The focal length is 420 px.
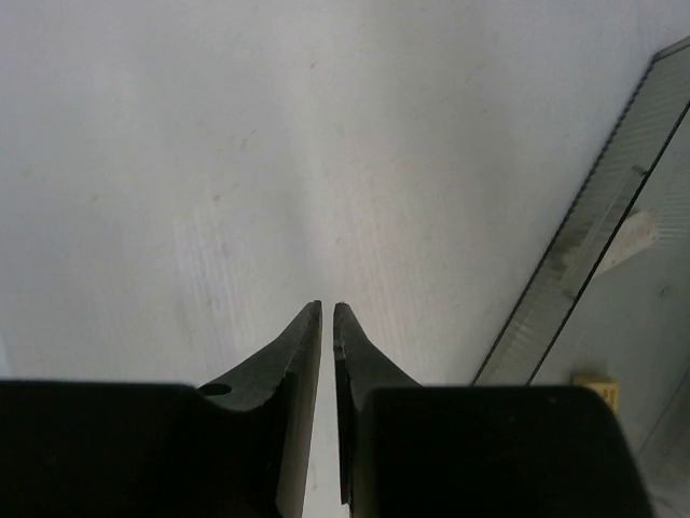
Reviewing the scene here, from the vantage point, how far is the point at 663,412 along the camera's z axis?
254 mm

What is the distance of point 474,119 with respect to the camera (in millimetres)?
237

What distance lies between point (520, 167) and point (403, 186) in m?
0.069

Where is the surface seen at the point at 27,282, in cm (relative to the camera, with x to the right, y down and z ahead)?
(-17.6, 0.9, 23.1)

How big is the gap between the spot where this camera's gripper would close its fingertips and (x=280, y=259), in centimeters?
9.7

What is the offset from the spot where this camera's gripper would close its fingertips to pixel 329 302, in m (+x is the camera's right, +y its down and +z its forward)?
(-0.003, 0.005, 0.096)

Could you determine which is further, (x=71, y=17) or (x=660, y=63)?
(x=660, y=63)

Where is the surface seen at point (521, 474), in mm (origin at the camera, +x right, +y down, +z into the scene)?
(12, 15, 30)

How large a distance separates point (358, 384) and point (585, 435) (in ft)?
0.155

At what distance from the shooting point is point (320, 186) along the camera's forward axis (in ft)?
0.774

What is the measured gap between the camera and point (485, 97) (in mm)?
236

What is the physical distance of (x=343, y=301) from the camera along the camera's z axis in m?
0.245

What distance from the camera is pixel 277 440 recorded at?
6.3 cm

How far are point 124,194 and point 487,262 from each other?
20.9 centimetres

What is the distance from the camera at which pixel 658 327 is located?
26.2 centimetres

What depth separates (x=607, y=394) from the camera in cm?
24.6

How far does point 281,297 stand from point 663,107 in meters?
0.248

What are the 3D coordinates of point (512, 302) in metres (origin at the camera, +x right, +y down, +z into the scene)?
(0.101, 0.022, 0.253)

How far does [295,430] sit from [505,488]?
0.200ft

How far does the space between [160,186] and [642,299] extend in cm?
29.4

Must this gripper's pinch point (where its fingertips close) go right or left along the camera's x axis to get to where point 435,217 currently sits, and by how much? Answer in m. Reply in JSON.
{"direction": "right", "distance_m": 0.058}

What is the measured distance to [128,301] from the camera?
9.31 inches

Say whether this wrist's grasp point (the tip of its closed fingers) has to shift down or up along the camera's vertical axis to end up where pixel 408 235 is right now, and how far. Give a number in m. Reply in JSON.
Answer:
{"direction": "up", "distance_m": 0.034}
